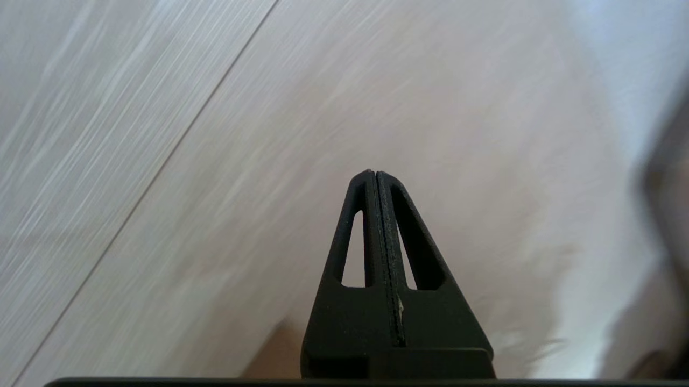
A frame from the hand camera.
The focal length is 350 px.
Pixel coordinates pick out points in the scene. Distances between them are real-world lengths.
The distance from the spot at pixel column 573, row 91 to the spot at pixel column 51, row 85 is 36.8 cm.
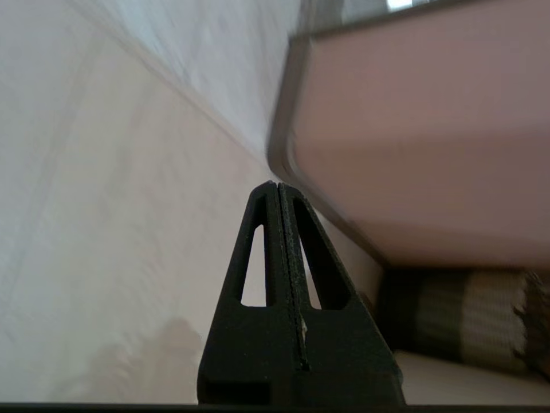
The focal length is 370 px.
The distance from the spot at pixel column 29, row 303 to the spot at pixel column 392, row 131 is 42.4 cm.
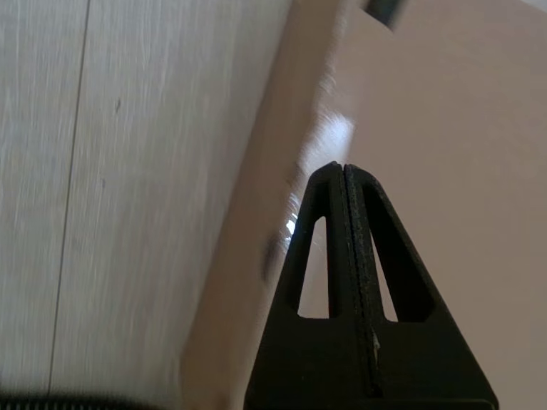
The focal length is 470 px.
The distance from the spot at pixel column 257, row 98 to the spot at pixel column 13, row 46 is 16.2 cm.
